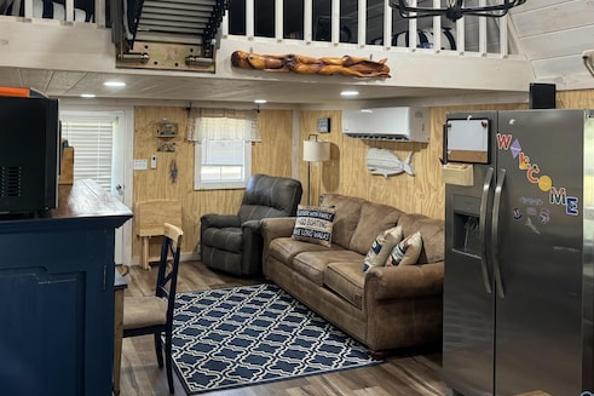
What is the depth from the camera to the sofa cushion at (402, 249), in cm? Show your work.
Edges: (418, 231), (398, 266)
Physical size across the view ≈ 30.7 cm
Size in pixels = √((418 − 398)² + (266 − 231)²) = 40 px
Focal length ≈ 530 px
Distance from the camera = focal length × physical size ÷ size in pixels = 530 × 30.7 ÷ 40 = 406.8 cm
